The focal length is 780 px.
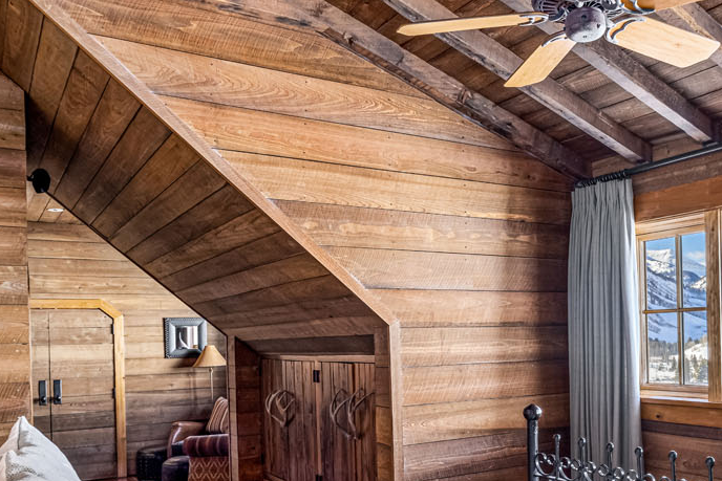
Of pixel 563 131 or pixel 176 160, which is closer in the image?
pixel 176 160

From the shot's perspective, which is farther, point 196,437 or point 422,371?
point 196,437

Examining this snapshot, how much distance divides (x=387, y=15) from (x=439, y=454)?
184cm

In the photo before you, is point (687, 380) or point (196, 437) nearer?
point (687, 380)

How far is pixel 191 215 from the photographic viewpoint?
3519 mm

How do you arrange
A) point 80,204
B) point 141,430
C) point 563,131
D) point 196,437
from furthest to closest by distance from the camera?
point 141,430
point 196,437
point 80,204
point 563,131

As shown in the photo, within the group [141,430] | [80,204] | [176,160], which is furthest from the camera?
[141,430]

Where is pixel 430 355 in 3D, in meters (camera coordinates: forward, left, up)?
(3.38, -0.32, -0.51)

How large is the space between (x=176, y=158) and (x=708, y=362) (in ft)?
7.80

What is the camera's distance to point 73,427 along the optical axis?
22.3 feet

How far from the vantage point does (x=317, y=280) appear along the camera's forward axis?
3.28 m

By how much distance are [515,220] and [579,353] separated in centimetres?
71

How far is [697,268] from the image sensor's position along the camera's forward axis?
3.43 metres

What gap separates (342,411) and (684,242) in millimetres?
1813

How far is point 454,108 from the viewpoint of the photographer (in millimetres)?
3531

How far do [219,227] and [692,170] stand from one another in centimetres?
208

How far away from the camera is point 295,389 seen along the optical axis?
4325 millimetres

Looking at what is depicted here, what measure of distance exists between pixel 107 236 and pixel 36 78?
5.21 ft

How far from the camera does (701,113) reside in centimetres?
319

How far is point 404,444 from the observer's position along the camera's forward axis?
3.28 m

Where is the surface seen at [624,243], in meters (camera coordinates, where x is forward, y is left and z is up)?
(3.48, -1.23, -0.01)

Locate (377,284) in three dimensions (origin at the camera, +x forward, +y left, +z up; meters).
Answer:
(3.28, -0.08, -0.19)

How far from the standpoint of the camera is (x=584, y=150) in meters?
3.82
